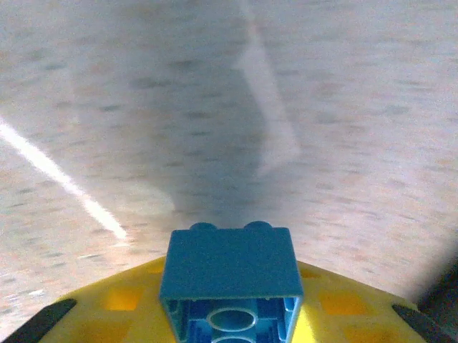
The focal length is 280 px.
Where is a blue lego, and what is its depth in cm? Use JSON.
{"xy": [231, 286], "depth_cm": 6.2}
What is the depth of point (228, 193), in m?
0.098
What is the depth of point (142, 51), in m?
0.067
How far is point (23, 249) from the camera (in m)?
0.093
